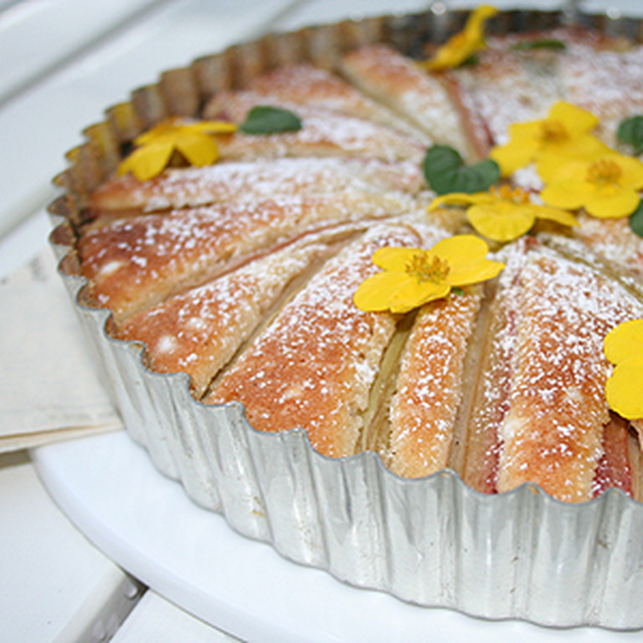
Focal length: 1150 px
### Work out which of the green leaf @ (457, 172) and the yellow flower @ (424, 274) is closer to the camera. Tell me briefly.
The nearer one is the yellow flower.

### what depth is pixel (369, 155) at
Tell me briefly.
Depth: 35.7 centimeters.

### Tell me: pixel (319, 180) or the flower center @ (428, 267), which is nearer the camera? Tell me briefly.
The flower center @ (428, 267) is nearer the lens.

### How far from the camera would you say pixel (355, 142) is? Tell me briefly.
Looks like 36.0 centimeters.

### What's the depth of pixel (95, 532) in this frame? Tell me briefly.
Estimated at 28.9 centimeters.

